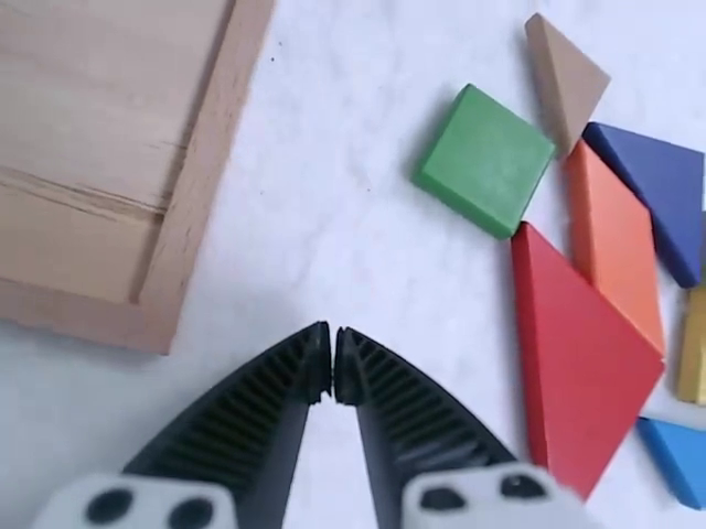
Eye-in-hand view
| the spot at x=255, y=82 depth | 14.3 cm |
| nearest pick (the spot at x=56, y=462, the spot at x=410, y=61) | The spot at x=56, y=462 |
| the spot at x=161, y=292 range from camera | 13.0 cm |
| the spot at x=105, y=370 camera distance | 12.5 cm |
| nearer of the spot at x=599, y=262 and the spot at x=27, y=406 | The spot at x=27, y=406 |
| 3D dist the spot at x=599, y=262 to the spot at x=161, y=292 | 13.1 cm |
| line length the spot at x=105, y=370 to the spot at x=56, y=462 | 2.4 cm |
